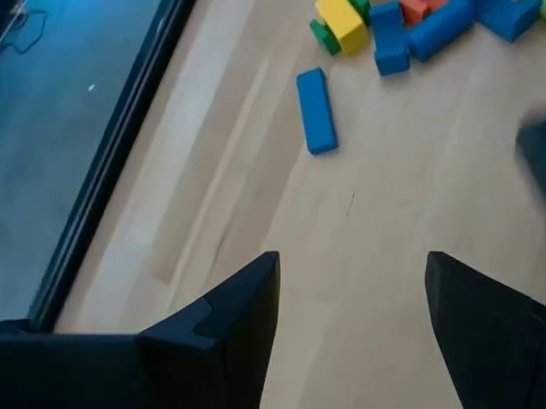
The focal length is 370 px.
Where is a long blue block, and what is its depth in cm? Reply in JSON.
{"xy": [319, 125], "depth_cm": 37.1}
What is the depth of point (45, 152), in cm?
203.2
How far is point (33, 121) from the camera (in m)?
2.136
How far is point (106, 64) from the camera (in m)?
2.017
